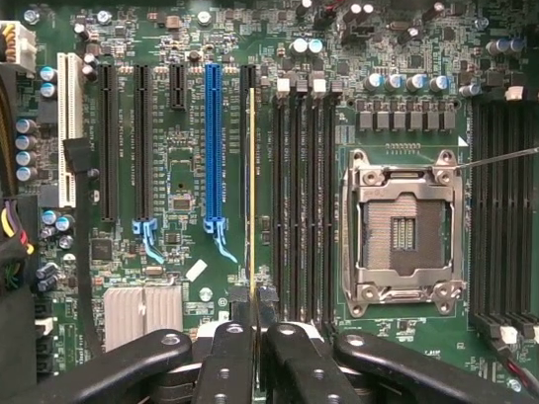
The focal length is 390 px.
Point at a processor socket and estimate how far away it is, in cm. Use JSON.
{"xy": [402, 210], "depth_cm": 23.7}
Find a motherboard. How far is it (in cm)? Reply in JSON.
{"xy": [281, 152], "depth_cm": 23.3}
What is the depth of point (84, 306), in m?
0.228
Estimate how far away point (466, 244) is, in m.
0.243
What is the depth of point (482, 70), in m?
0.240
